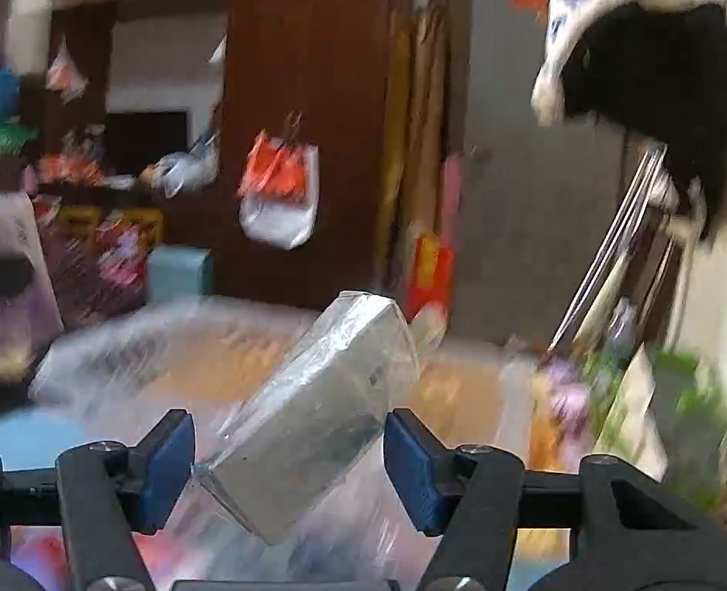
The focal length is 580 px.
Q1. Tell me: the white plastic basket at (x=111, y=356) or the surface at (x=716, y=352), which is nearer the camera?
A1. white plastic basket at (x=111, y=356)

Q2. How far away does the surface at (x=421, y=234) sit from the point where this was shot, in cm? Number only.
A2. 262.4

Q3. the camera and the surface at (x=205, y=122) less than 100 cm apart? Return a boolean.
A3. False

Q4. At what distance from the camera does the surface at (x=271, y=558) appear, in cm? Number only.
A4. 29.3

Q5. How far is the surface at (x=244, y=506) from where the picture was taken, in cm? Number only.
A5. 12.2

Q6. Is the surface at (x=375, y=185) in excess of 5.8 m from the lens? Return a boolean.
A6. False

